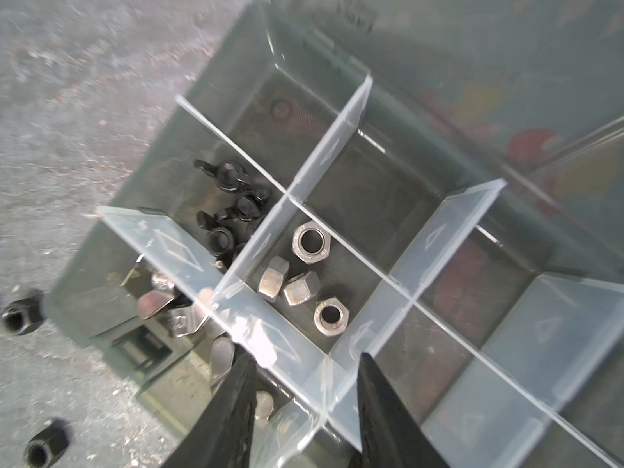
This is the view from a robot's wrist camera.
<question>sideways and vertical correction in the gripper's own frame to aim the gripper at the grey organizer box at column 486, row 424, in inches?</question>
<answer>It's 3.5 inches right and 2.2 inches down.</answer>
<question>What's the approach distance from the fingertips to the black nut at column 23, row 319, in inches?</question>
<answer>3.1 inches from the fingertips.</answer>
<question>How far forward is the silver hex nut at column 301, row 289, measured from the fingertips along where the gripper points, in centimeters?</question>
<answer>6.1 centimeters along the approach axis.</answer>
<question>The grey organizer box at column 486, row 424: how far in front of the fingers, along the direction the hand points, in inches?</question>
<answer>0.6 inches along the approach axis.</answer>
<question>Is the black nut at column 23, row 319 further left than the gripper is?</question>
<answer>Yes.</answer>
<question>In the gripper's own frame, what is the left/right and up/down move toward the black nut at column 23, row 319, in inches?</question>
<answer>Shift 8.2 inches left and 2.2 inches down.</answer>
